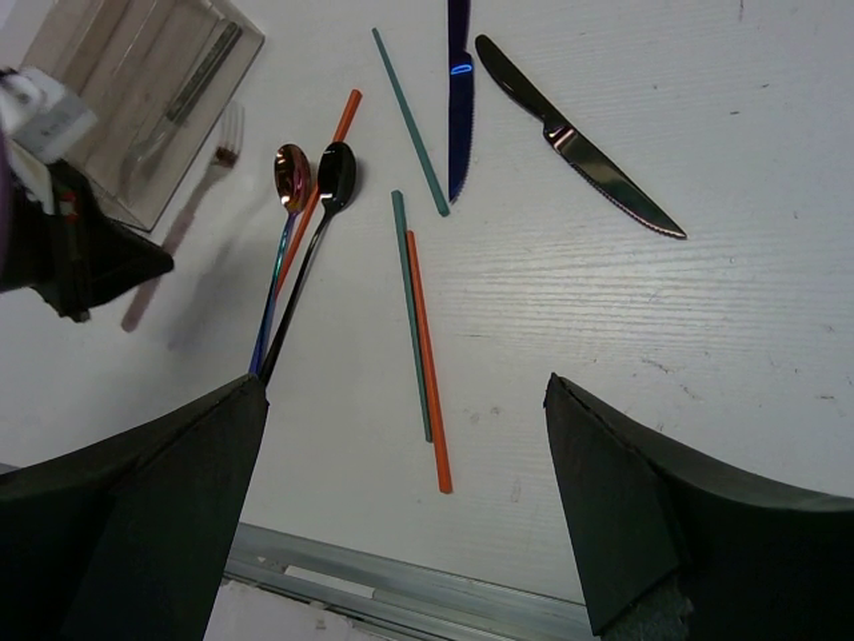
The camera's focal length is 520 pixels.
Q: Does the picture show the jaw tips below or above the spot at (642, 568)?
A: Above.
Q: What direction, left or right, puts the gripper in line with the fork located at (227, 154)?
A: Left.
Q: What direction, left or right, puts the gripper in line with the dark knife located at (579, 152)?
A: Right.
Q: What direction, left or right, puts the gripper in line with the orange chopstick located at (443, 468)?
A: Right.
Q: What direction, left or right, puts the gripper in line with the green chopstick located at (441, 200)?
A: Right.
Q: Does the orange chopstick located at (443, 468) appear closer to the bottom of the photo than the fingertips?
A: Yes.
